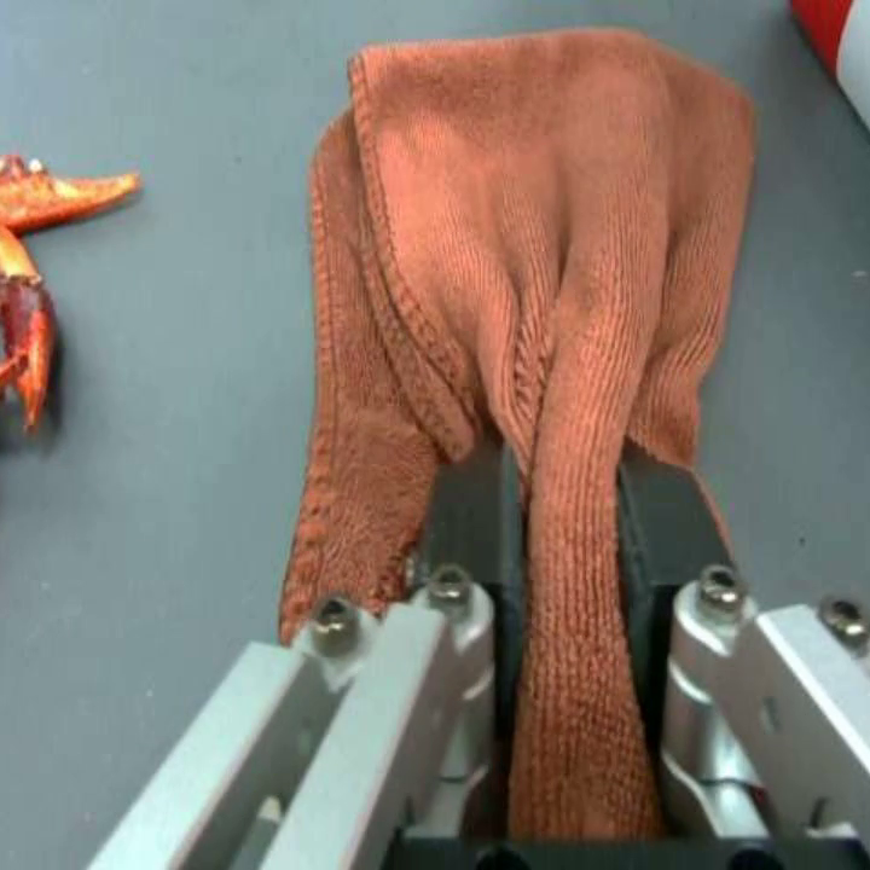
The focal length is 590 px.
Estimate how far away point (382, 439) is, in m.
0.13
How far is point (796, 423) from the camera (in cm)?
14.0
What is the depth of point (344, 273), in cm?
15.3
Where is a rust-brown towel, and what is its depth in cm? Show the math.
Location: (539, 278)
Endpoints: (316, 399), (693, 451)
Apparent span = sqrt((693 - 316)^2 + (451 - 399)^2) = 381 px
Physical span: about 8.8 cm
Depth = focal length * physical span / apparent span = 590 * 8.8 / 381 = 13.6 cm
